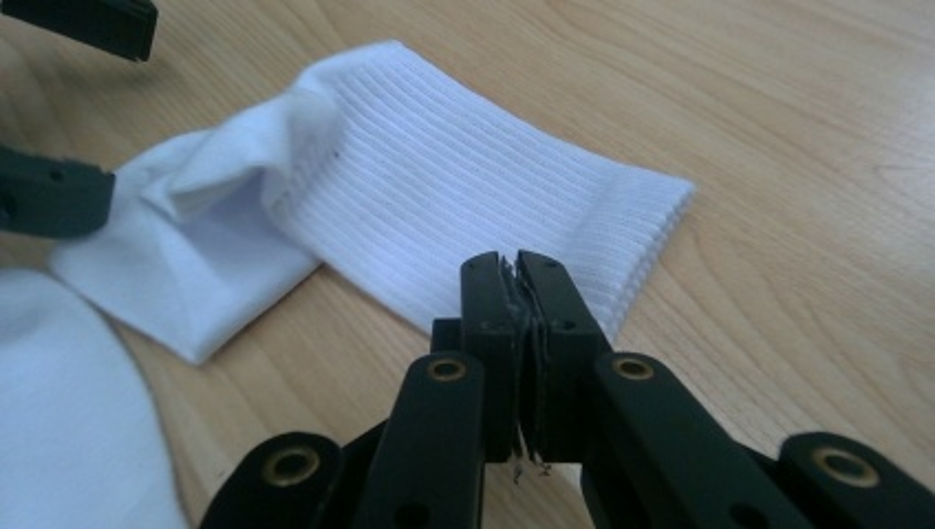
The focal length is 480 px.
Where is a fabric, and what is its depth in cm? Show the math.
Location: (378, 175)
Endpoints: (112, 212), (680, 178)
Apparent size = sqrt((680 - 112)^2 + (212 - 178)^2) = 569 px
Real size ≈ 16.4 cm
Distance from the camera = focal length * real size / apparent size = 480 * 16.4 / 569 = 13.8 cm
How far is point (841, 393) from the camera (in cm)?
11.0
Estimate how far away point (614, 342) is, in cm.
11.8
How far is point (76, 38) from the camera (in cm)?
16.7
